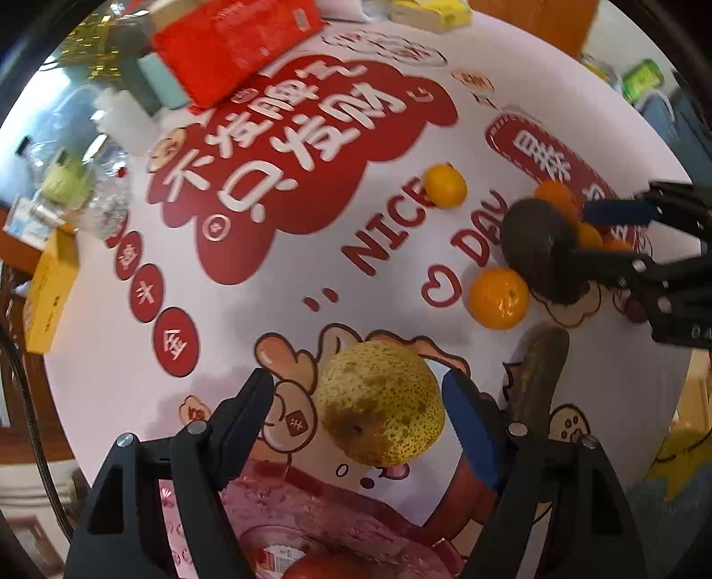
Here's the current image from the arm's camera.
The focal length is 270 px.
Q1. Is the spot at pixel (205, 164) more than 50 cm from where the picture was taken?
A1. Nope.

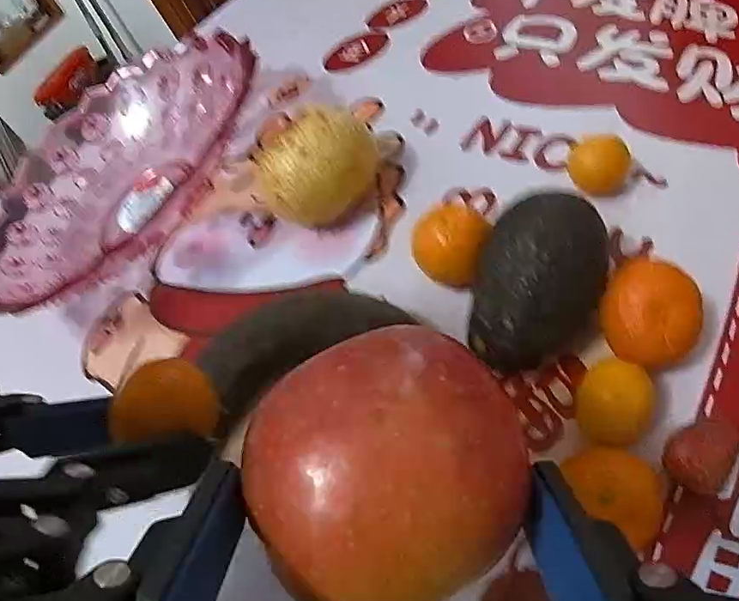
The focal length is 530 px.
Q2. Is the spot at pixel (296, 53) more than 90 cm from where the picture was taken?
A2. Nope.

